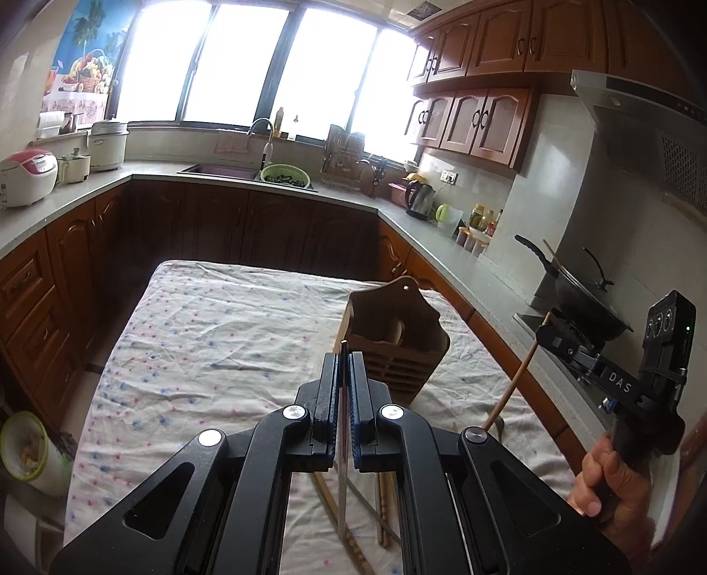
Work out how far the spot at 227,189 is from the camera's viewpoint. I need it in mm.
1252 mm
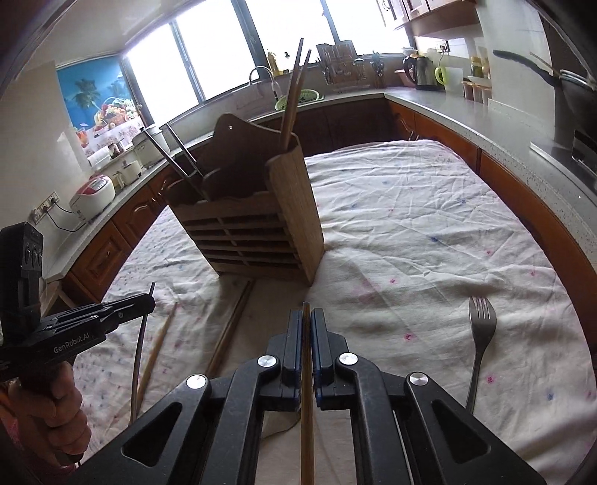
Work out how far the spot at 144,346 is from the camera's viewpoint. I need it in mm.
242 mm
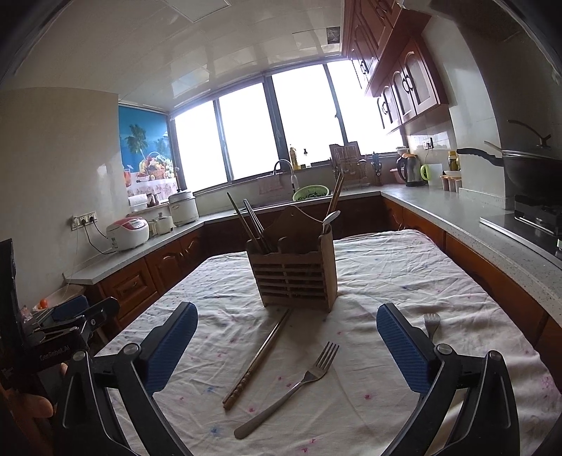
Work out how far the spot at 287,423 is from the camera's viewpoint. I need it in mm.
172 mm
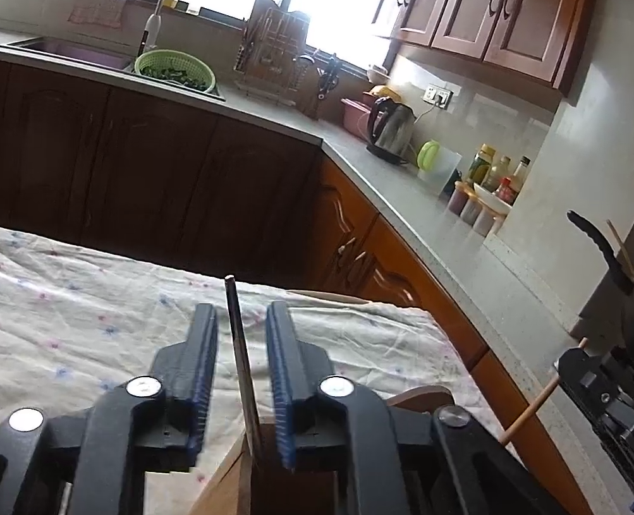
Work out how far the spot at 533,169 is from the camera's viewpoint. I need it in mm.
902 mm
